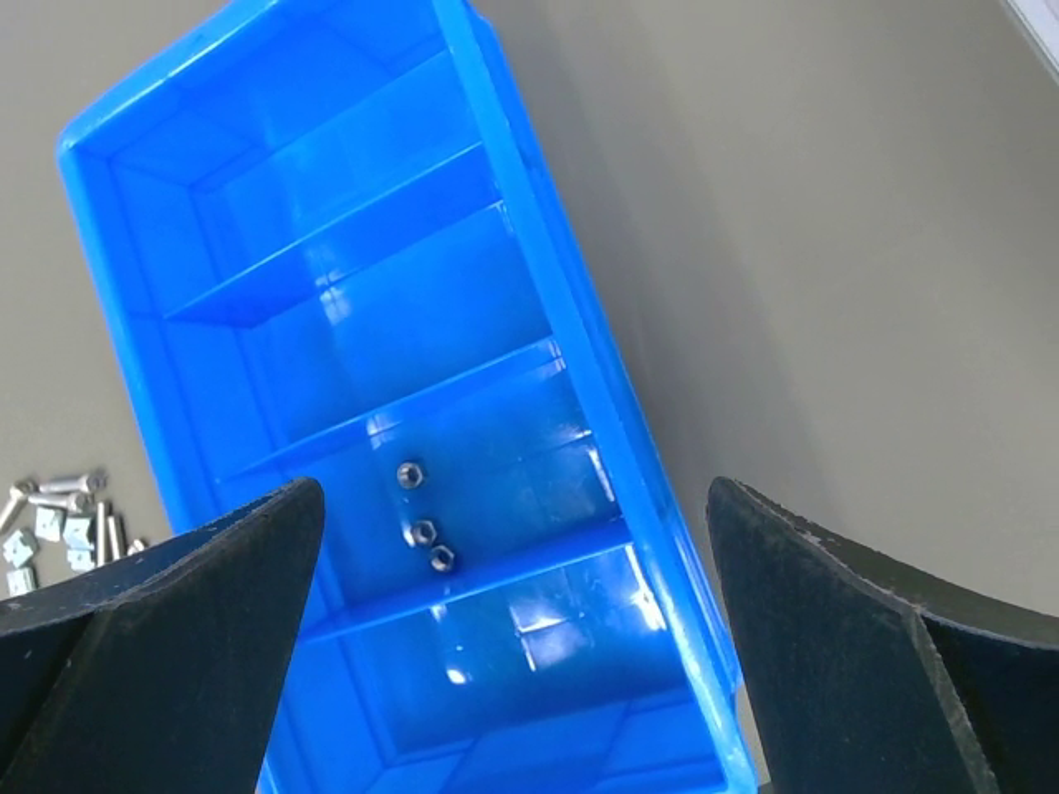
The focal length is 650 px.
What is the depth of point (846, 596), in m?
0.084
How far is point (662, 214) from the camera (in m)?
0.291
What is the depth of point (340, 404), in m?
0.342
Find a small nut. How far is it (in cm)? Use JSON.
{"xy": [421, 533], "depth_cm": 32.8}
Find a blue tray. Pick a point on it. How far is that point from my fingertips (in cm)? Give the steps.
Where the fingertips would meet: at (513, 490), depth ≈ 14.9 cm
Blue tray: at (348, 296), depth ≈ 33.7 cm
Ahead = object depth − fingertip depth = 33.7 − 14.9 = 18.8 cm
Right of the fingertips ≈ -9.0 cm
Down from the fingertips ≈ -7.5 cm
Total distance = √(ahead² + right² + down²) = √(18.8² + (-9.0)² + (-7.5)²) = 22.2 cm
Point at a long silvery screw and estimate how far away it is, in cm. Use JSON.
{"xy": [20, 492], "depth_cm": 41.7}
